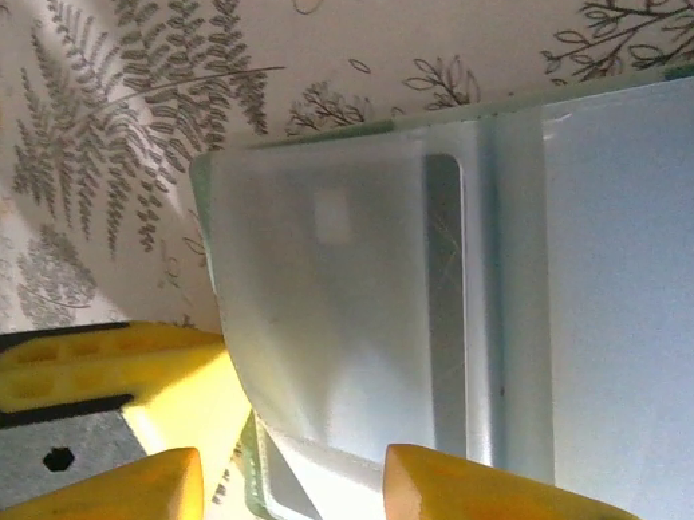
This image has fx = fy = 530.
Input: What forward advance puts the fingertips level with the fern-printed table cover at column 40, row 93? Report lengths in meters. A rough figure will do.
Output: Approximately 0.14 meters.
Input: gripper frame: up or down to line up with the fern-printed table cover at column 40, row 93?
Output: Move up.
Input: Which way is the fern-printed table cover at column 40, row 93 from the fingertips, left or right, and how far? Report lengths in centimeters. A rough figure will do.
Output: That's 10 centimeters left.
